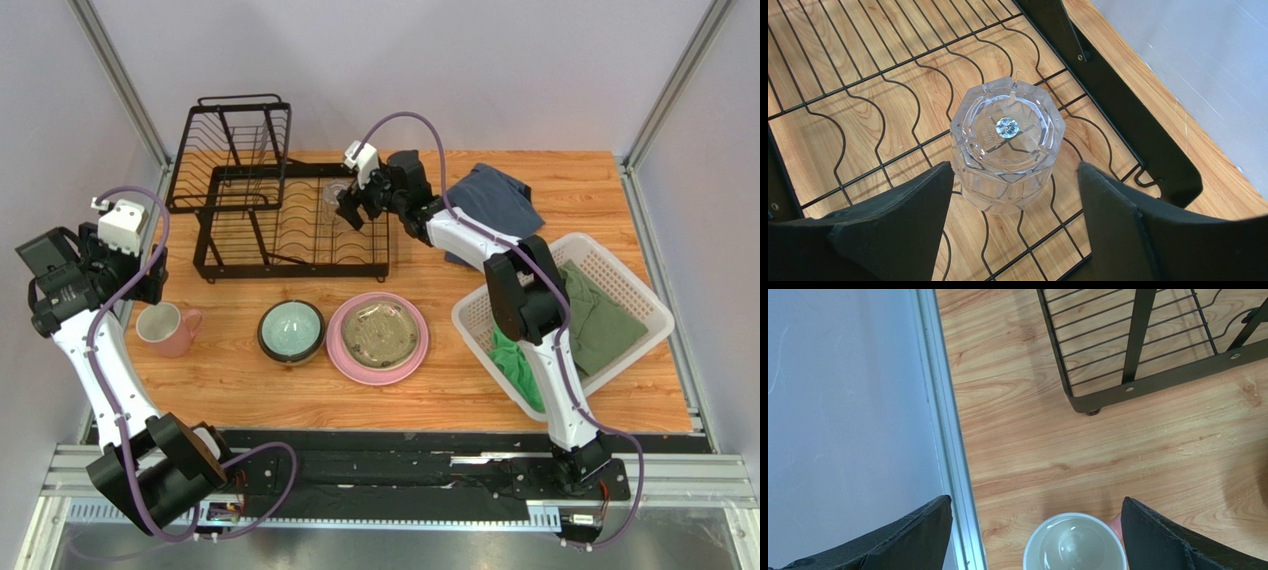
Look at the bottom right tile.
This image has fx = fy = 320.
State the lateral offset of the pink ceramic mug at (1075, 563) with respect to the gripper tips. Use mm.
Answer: 40 to the right
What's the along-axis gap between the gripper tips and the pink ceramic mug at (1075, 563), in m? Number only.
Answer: 0.059
